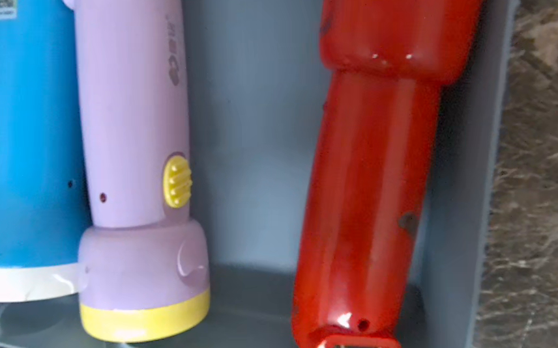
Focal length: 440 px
the point at x=136, y=178 range from camera (centimetres): 14.2
farther object (the point at x=360, y=125 | the point at x=60, y=24): point at x=60, y=24
the point at x=224, y=263 range from camera (centimetres): 17.8
the point at x=175, y=133 z-depth (centimetres): 14.8
viewer distance to the point at x=156, y=62 (centimetres): 14.4
depth to the point at x=313, y=321 (centimetres): 13.8
the point at x=175, y=133 / the point at x=224, y=263 distance (centimetres): 5.7
distance from the point at x=313, y=321 to the point at x=60, y=24 (centimetres): 13.0
